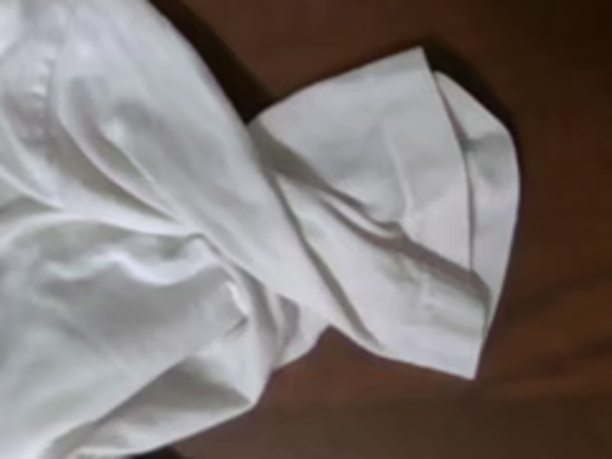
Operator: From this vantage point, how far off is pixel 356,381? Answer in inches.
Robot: 11.6 in
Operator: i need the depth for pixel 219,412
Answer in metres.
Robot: 0.302 m
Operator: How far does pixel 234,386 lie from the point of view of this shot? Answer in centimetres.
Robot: 30.2 cm
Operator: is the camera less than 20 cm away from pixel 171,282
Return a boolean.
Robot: false
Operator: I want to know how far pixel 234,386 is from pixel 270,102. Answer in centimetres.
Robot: 10.8 cm
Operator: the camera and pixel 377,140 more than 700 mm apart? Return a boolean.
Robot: false
